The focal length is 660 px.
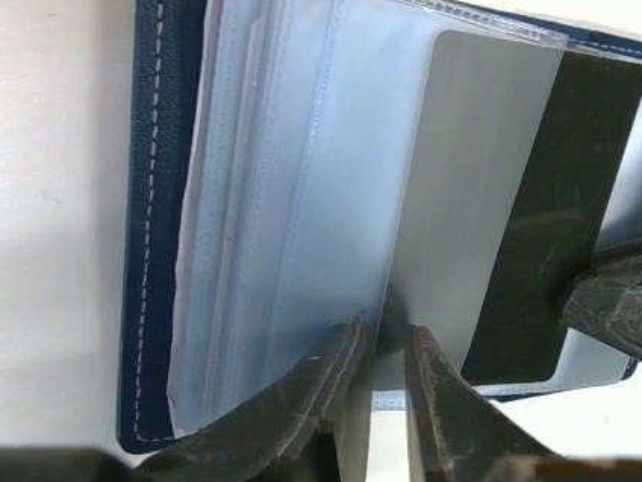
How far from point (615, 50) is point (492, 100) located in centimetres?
4.6

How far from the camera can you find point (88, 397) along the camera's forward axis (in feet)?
0.468

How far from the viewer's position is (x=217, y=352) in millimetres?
143

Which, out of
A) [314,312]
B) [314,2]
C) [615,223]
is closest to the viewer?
[314,2]

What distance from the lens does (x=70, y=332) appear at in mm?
136

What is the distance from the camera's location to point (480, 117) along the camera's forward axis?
13.8 centimetres

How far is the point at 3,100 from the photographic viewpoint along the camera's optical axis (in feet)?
0.384

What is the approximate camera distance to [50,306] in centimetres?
13.3

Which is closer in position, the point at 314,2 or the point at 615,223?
the point at 314,2

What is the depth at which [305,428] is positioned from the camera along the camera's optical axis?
0.086 metres

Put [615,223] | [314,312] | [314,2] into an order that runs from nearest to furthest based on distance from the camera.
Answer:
1. [314,2]
2. [314,312]
3. [615,223]

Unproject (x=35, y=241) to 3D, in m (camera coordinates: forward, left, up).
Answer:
(0.127, 0.052, 0.000)

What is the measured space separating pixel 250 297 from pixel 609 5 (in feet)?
0.366

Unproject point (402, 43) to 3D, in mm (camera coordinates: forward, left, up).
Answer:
(126, -16, 38)

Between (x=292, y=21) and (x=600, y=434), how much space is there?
0.183 meters

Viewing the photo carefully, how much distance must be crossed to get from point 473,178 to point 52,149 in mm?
83

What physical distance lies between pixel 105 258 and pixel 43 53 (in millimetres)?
39

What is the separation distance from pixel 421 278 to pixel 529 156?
1.46 inches

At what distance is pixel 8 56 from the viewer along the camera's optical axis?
4.53 inches

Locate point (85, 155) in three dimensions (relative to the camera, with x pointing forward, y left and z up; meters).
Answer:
(0.125, 0.042, 0.015)

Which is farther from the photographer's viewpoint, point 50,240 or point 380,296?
point 380,296

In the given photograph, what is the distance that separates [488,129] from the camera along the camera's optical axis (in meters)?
0.140
